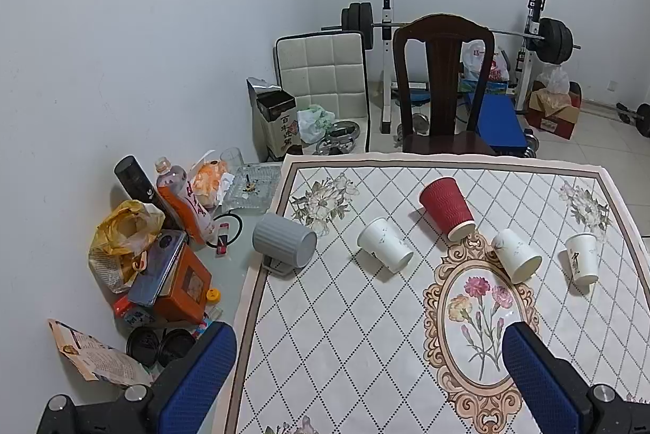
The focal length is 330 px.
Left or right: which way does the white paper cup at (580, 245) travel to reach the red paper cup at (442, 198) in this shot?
left
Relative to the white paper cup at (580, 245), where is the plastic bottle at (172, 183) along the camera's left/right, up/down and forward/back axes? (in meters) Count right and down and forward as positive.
-0.803, -0.121, +0.000
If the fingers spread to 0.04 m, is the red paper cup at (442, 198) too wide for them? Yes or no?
Yes
